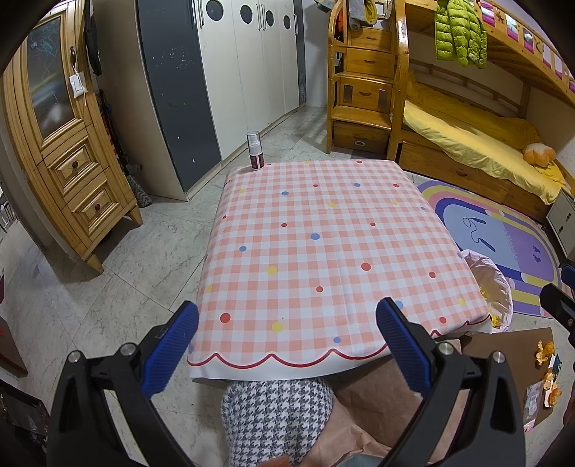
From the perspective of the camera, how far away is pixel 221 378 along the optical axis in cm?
22.7

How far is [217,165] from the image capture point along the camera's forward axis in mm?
1334

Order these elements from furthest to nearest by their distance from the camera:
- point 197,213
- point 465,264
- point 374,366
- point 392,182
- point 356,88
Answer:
1. point 356,88
2. point 197,213
3. point 392,182
4. point 465,264
5. point 374,366

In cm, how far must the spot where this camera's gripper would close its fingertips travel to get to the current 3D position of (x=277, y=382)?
14.9

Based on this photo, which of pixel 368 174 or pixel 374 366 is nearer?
pixel 374 366

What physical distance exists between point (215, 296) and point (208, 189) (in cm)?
108.8

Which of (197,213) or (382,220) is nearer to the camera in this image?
(382,220)

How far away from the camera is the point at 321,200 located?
43.0 centimetres

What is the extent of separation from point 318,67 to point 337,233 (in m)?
2.721

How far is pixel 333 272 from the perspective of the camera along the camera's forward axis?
1.037 feet

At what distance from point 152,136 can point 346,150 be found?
128.6 cm

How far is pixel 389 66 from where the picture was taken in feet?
4.215

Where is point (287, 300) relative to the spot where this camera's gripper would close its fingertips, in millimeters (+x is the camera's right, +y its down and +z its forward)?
(1, 42, 160)

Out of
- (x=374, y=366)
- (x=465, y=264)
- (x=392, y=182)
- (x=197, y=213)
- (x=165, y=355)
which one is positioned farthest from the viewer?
(x=197, y=213)

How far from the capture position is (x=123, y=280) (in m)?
0.836

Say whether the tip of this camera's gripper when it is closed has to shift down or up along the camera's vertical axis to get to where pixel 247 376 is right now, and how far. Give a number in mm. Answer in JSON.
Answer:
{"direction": "down", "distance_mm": 121}

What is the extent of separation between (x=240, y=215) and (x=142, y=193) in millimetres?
1122

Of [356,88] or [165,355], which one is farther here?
[356,88]

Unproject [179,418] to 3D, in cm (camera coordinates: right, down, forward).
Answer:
(-34.6, 56.6, 48.0)

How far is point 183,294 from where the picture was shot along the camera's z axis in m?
0.791

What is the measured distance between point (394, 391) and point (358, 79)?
1774mm

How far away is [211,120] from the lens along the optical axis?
3.700 ft

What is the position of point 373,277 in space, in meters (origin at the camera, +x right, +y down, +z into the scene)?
(0.126, 0.050, 0.304)

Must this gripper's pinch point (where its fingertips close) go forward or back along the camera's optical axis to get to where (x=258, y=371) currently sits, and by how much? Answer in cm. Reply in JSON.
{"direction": "forward", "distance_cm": 9.3}

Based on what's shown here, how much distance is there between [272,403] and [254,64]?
6.137ft

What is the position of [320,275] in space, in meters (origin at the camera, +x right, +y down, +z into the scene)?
(0.049, 0.047, 0.313)

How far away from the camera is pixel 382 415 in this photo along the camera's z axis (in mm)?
197
